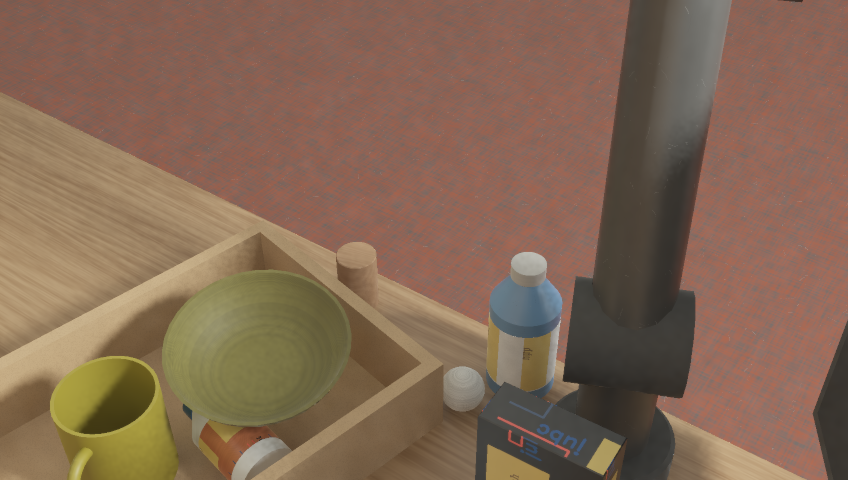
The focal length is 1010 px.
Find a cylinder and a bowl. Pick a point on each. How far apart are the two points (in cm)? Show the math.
Cylinder: pixel (359, 270), depth ≈ 96.3 cm
Bowl: pixel (256, 348), depth ≈ 88.1 cm
Gap in the image plane ≈ 10.7 cm
Depth gap = 96.3 - 88.1 = 8.2 cm
Distance = √(gap in the image plane² + depth gap²) = √(10.7² + 8.2²) = 13.5 cm
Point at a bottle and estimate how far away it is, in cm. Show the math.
Pixel: (524, 328)
Opposite edges: (489, 320), (559, 327)
Apparent size = √((559 - 489)² + (327 - 320)²) = 70 px
Actual size ≈ 6.1 cm
Distance = focal length · actual size / apparent size = 1010 · 6.1 / 70 = 88.0 cm
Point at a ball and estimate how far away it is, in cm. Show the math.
Pixel: (463, 388)
Opposite edges: (464, 367), (464, 410)
Apparent size = 410 - 367 = 43 px
Actual size ≈ 3.7 cm
Distance = focal length · actual size / apparent size = 1010 · 3.7 / 43 = 86.9 cm
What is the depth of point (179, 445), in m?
0.876
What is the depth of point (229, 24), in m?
3.005
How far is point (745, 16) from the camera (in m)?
3.023
